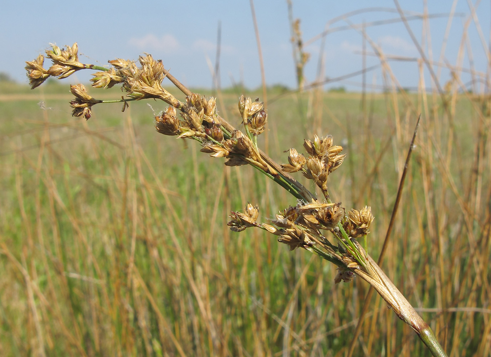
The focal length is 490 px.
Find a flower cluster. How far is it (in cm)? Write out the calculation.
Pixel: (316, 160)
Edge pixels: (285, 170), (345, 154)
Size in the image = sqrt((345 - 285)^2 + (170 - 154)^2) = 62 px
True size: about 1.2 cm
Depth = focal length * true size / size in the image = 490 * 1.2 / 62 = 9.5 cm
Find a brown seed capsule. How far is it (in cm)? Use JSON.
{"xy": [359, 221], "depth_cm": 9.2}
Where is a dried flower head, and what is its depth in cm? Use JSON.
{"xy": [64, 61], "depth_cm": 10.0}
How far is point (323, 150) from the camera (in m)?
0.094
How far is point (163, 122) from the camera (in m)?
0.094
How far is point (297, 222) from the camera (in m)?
0.092
